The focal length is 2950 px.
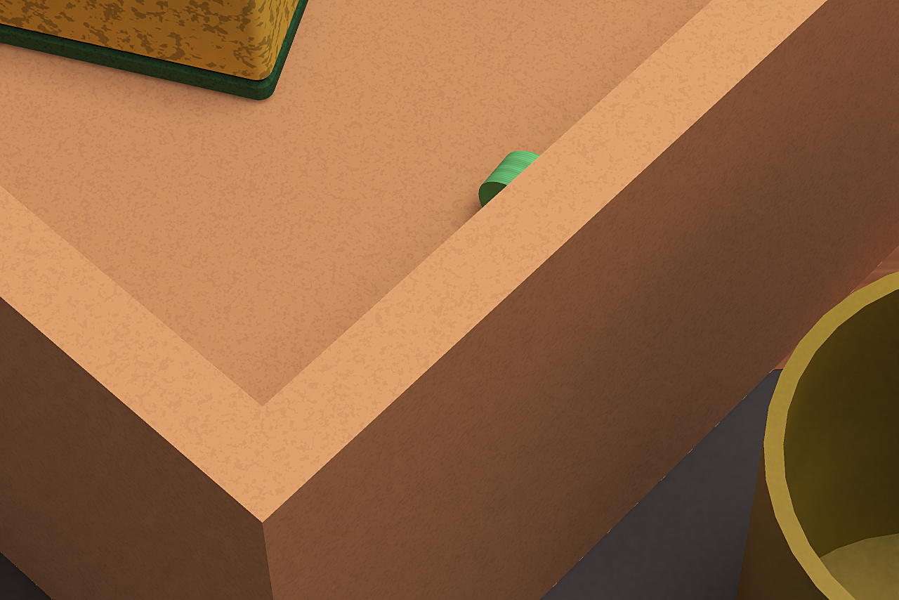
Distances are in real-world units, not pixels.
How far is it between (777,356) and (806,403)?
9.1 cm

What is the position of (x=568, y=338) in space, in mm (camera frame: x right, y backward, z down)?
(19, -470, 6)

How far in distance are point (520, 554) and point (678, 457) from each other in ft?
0.167

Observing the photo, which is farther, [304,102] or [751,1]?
[304,102]

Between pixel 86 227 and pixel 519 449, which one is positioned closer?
pixel 519 449

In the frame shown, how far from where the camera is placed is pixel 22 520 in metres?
0.522

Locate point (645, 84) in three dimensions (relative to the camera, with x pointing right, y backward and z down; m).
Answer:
(0.031, -0.458, -0.033)

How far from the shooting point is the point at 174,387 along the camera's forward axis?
431mm

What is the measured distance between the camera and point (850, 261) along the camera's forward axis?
1.853 feet

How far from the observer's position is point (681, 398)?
0.536 meters

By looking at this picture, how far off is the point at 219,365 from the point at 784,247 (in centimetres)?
11.4

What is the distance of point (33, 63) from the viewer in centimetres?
60.5

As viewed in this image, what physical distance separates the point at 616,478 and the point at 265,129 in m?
0.113

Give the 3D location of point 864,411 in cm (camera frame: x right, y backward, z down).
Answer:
(7.0, -50.0, 1.9)

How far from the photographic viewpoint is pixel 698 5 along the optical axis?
2.005 feet

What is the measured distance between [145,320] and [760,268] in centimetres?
13.4

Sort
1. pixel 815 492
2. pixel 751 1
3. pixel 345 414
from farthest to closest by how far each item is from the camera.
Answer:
pixel 815 492 > pixel 751 1 > pixel 345 414

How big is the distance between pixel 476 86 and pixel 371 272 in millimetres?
49

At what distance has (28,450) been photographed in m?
0.487

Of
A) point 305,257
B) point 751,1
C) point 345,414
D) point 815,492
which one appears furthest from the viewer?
point 305,257

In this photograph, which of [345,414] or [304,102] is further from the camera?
[304,102]

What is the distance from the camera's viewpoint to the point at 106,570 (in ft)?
1.648

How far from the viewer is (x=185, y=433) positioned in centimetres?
42.7
